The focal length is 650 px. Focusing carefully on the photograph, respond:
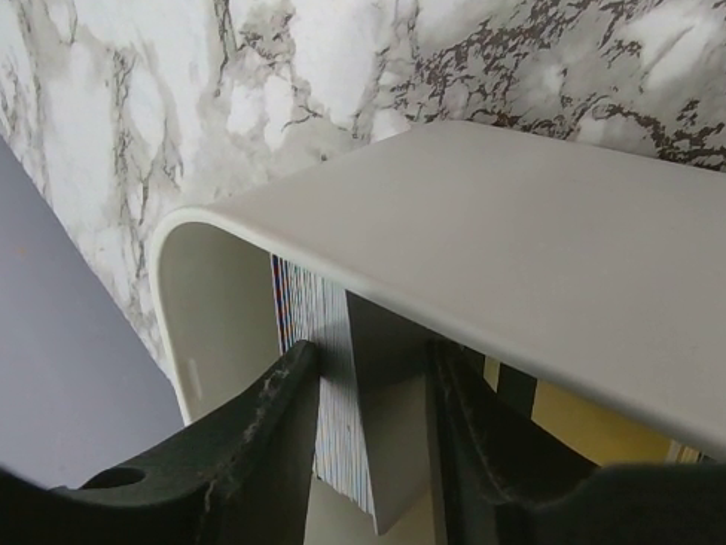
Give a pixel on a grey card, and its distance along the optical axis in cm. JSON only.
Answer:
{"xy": [393, 444], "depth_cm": 14.3}

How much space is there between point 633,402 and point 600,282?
2.4 centimetres

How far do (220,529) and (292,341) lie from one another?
0.242 ft

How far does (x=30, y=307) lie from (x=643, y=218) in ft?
1.329

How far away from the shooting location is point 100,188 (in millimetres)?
341

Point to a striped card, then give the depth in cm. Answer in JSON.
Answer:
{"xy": [331, 370], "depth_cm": 13.6}

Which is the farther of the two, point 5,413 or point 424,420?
point 5,413

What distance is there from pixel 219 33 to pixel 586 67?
0.134 m

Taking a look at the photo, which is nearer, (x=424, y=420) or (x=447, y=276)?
(x=447, y=276)

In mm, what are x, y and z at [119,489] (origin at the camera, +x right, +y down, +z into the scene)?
(-25, 22, 68)

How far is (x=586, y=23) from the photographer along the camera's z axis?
13.3 cm

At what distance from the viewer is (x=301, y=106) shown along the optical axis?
0.678 ft

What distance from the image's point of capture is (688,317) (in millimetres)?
80

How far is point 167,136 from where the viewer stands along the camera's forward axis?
272 mm

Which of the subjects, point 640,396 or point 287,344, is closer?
point 640,396

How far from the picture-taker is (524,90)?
0.490 ft

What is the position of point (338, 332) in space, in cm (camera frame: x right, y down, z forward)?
(-0.5, 1.2, 12.7)

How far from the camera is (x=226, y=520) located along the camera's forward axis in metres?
0.074

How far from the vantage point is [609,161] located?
13.1 cm
